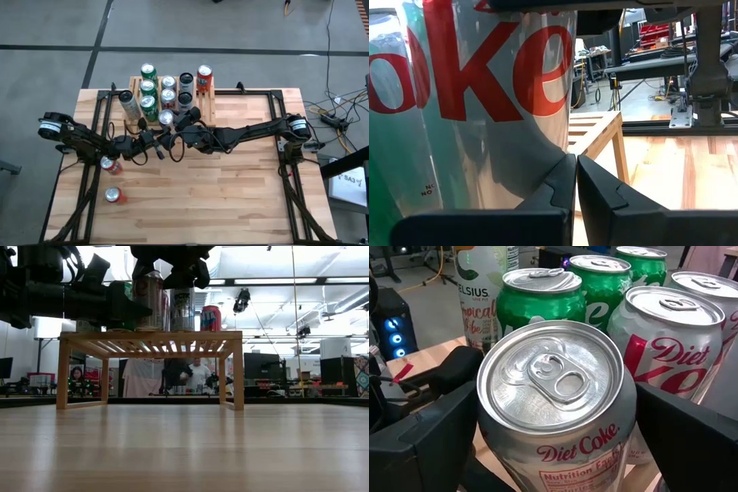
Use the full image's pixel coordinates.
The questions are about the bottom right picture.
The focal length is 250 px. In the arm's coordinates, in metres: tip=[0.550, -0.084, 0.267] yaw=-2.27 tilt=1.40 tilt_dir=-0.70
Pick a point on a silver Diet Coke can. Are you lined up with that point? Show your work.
Silver Diet Coke can: at (555, 407)
Where the gripper would land, going straight down: (562, 394)
Gap right in the image ~ -0.005 m
Gap up in the image ~ -0.019 m
Image right, in the arm's axes = (cos(yaw), sin(yaw)) = (cos(-2.27), sin(-2.27)) = (-0.644, -0.765)
Image up, in the arm's axes = (-sin(yaw), cos(yaw)) = (0.765, -0.644)
Move = gap right * image right + gap up * image up = -0.005 * (-0.644, -0.765) + (-0.019) * (0.765, -0.644) = (-0.011, 0.016) m
Target = tip + move = (0.550, -0.084) + (-0.011, 0.016) = (0.539, -0.068) m
Distance to move = sqrt((-0.011)**2 + 0.016**2) = 0.019 m
Lined up (within 0.02 m)? 0.019 < 0.02, so yes
